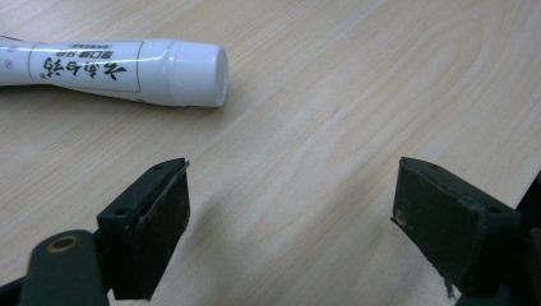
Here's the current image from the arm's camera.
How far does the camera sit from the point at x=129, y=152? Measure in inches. 5
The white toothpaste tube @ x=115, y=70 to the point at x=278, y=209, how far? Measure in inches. 3
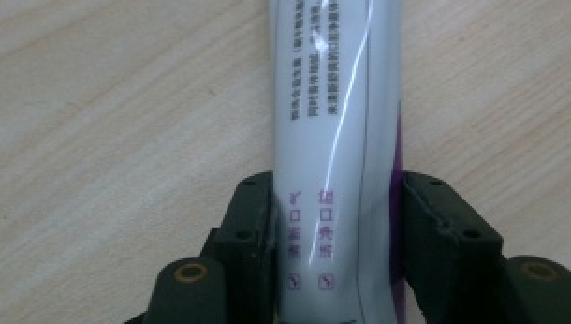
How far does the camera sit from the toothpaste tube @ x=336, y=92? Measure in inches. 3
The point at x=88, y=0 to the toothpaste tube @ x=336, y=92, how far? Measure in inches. 3
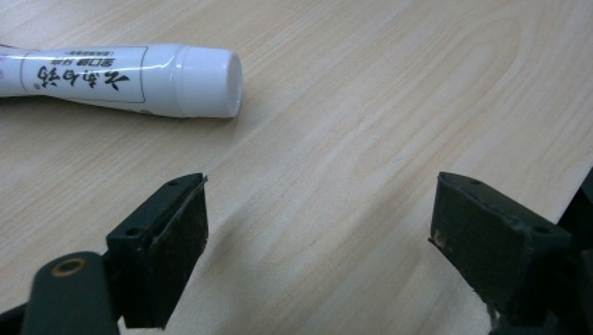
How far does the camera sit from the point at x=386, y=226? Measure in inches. 4
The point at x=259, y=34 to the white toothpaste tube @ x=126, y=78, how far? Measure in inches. 3
